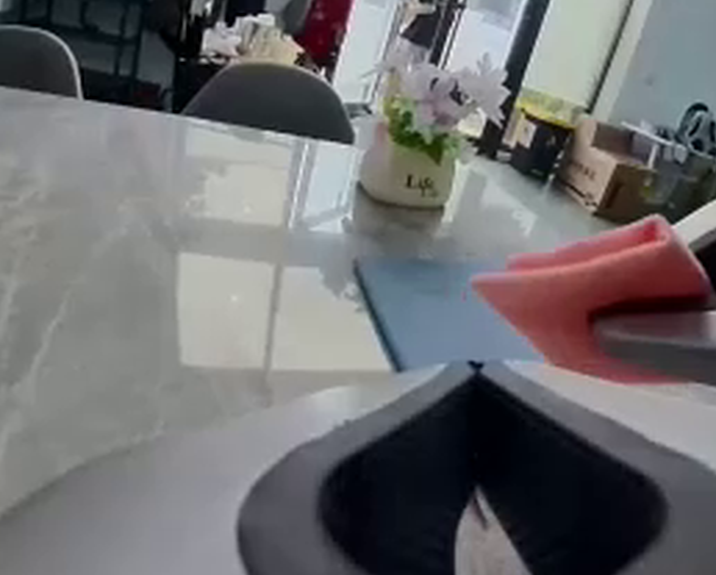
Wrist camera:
Seen from the camera, the spot at x=420, y=15 lies at a depth of 279.2 centimetres.
The depth of the spot at x=298, y=318 is 32.8 centimetres.
Of the spot at x=367, y=148 and the spot at x=689, y=440, the shallower in depth is the spot at x=689, y=440.
